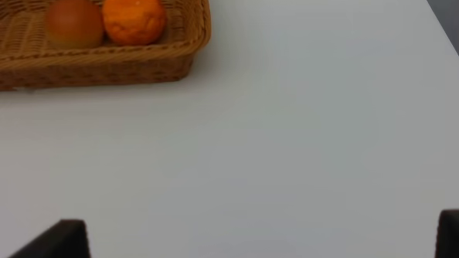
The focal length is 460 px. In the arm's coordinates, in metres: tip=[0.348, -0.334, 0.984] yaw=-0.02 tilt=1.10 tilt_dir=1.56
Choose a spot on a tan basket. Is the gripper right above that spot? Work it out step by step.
Tan basket: at (101, 62)
Going straight down, the gripper lands: below the image
Offset right in the image ≈ -0.154 m
Offset up in the image ≈ 0.294 m
Image right, in the arm's axes = (cos(yaw), sin(yaw)) = (cos(-0.02), sin(-0.02)) = (1.000, -0.020)
Image up, in the arm's axes = (-sin(yaw), cos(yaw)) = (0.020, 1.000)
Move = offset right * image right + offset up * image up = -0.154 * (1.000, -0.020) + 0.294 * (0.020, 1.000) = (-0.148, 0.297) m
New position = tip + move = (0.348, -0.334) + (-0.148, 0.297) = (0.200, -0.037) m
Distance to move = sqrt((-0.148)^2 + 0.297^2) = 0.332 m
Lined up (within 0.02 m)? 0.332 >= 0.02, so no
